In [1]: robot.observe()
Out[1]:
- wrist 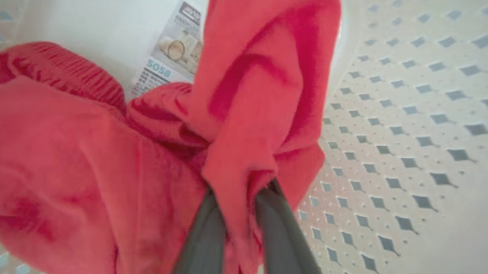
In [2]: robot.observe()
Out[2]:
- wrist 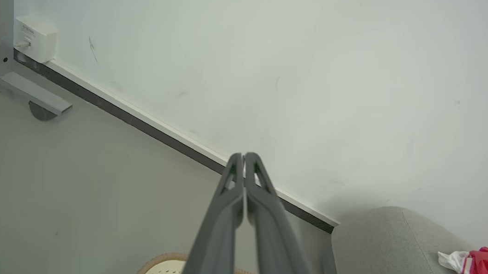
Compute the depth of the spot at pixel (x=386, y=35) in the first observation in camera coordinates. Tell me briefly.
12.6 centimetres or so.
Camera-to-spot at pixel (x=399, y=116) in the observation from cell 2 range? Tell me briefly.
The depth is 60.7 centimetres.
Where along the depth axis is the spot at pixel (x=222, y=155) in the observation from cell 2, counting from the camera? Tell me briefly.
It's about 75.2 centimetres away.
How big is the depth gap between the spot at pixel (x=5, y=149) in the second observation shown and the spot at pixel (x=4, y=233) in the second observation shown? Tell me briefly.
Around 9.3 centimetres deeper.
